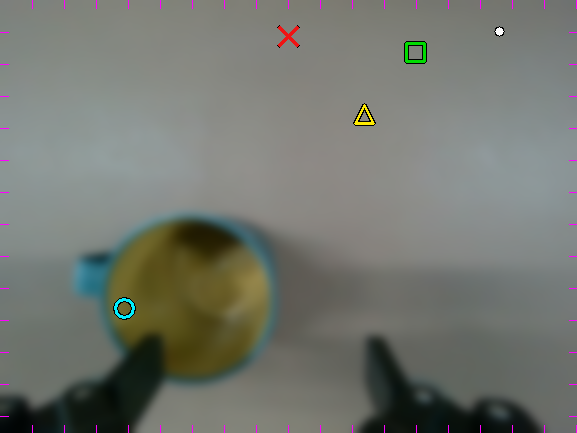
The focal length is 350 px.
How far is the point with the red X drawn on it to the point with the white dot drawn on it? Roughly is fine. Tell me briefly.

Somewhere around 6 in.

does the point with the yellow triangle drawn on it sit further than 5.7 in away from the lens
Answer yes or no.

yes

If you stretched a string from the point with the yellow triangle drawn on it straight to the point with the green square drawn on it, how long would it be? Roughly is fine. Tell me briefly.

Best guess: 2 in.

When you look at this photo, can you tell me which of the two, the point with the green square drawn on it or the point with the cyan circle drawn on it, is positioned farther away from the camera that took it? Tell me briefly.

The point with the green square drawn on it, it's more distant.

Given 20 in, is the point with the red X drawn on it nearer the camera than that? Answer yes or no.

yes

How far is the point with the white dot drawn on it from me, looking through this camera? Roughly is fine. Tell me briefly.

Roughly 10 in from the viewpoint.

